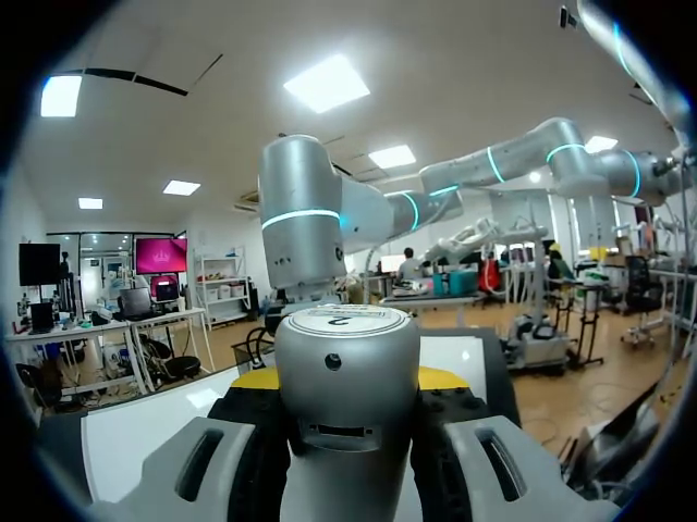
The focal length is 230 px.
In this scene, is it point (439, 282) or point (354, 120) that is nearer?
point (439, 282)

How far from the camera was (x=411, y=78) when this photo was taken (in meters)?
1.495

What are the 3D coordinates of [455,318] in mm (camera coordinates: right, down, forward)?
(1679, 804, 3501)

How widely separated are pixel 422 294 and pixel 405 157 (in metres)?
2.414

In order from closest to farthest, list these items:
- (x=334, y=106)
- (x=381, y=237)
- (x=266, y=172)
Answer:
(x=266, y=172)
(x=381, y=237)
(x=334, y=106)

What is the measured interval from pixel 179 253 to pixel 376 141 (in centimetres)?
274.8

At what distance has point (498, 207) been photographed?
422.7 cm

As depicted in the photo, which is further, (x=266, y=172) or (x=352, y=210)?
(x=352, y=210)

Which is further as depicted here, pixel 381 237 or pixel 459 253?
pixel 459 253

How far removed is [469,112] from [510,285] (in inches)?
137.96

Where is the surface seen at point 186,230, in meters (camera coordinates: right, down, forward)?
(-3.788, -0.898, 4.169)

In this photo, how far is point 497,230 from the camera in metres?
1.403

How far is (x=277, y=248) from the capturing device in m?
0.246

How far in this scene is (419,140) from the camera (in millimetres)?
2700

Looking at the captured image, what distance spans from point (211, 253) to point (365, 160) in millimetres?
3742

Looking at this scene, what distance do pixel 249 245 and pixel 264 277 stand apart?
897mm

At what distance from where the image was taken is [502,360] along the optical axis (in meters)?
0.442

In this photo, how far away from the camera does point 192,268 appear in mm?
4000

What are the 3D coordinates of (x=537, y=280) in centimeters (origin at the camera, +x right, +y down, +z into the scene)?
(169.2, 9.7, 163.7)

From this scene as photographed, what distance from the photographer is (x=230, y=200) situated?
404.5 cm

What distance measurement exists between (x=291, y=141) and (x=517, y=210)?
5392mm

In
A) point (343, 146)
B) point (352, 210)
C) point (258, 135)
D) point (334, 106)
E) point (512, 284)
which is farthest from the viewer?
point (512, 284)

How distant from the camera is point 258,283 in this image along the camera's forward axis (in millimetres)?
5357
